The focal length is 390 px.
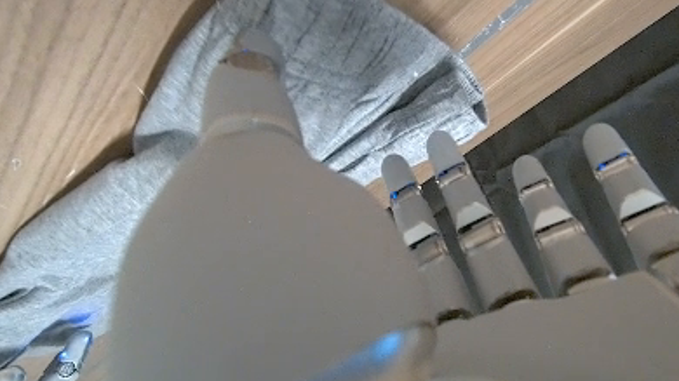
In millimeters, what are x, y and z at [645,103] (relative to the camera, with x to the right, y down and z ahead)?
(360, -95, 407)

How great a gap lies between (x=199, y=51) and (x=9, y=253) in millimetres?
181

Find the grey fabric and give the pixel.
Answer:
[317, 56]

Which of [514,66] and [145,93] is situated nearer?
[145,93]

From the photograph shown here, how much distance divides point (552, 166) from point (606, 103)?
0.093 metres

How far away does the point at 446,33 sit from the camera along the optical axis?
0.820ft

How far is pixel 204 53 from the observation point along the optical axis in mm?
167

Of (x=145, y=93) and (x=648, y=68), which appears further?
(x=648, y=68)

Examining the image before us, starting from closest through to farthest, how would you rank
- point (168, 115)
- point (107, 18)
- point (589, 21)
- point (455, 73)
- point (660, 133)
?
point (107, 18), point (168, 115), point (455, 73), point (589, 21), point (660, 133)

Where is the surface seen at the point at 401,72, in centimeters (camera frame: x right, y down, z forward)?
(3.4, -5.8, 20.7)

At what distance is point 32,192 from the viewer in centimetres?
22.7

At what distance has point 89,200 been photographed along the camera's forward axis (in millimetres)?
231

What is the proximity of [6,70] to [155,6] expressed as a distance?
0.179 ft

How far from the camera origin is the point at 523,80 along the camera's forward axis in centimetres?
38.2

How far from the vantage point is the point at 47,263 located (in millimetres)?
263

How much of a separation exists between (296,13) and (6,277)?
0.239m

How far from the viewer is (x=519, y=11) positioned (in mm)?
261

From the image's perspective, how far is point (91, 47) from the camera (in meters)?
0.164
